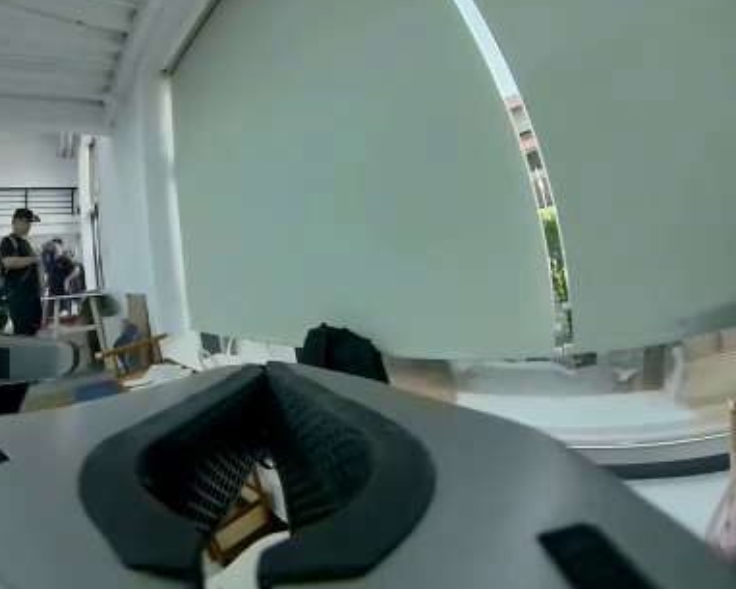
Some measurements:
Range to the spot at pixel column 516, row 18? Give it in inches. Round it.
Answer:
18 inches.
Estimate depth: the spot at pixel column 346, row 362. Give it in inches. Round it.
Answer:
34 inches.
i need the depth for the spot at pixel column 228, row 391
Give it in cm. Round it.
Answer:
9 centimetres.
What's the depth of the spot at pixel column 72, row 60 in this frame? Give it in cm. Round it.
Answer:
92 centimetres.
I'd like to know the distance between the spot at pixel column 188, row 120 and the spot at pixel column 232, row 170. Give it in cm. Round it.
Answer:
59 centimetres.
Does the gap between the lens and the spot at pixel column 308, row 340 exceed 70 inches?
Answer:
No.
